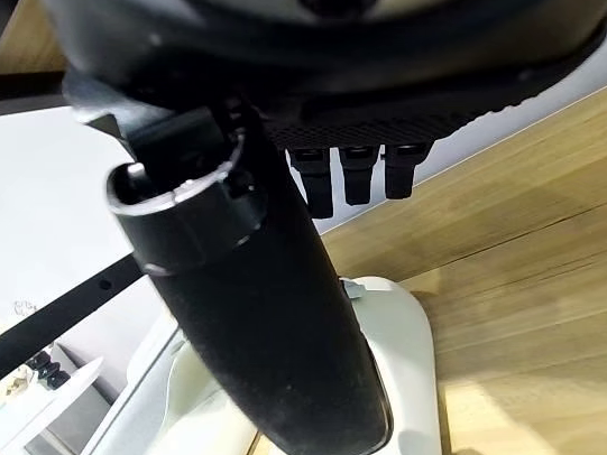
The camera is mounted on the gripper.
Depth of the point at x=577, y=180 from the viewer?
0.23 metres

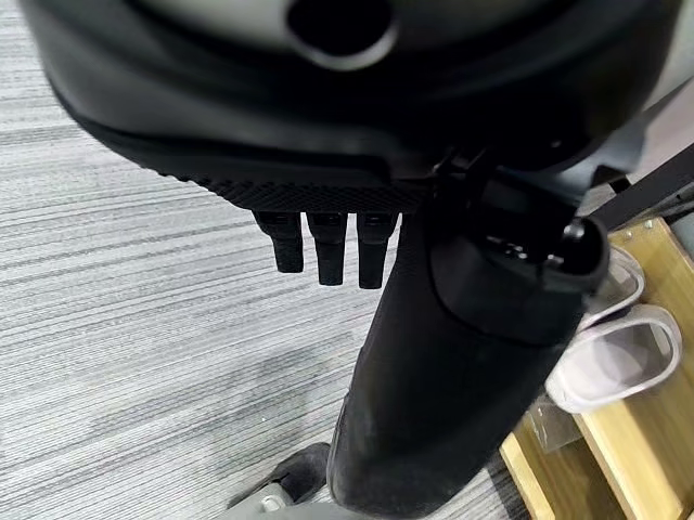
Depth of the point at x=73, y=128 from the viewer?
0.62 metres

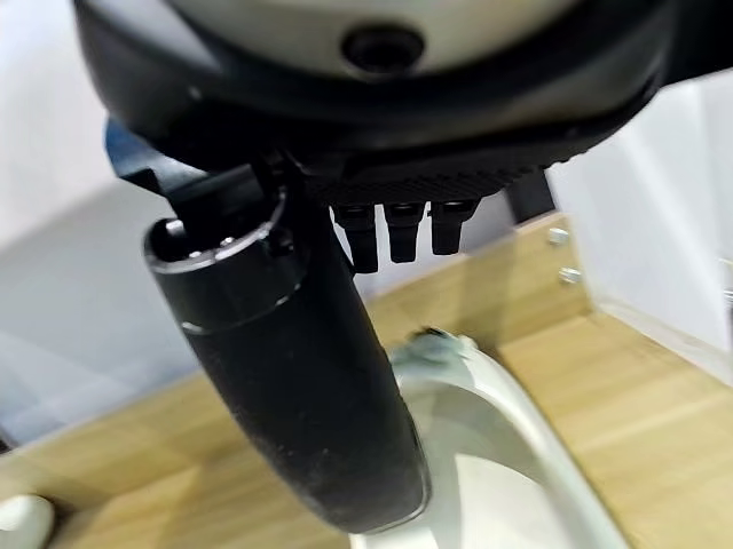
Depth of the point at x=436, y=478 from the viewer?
0.14 metres

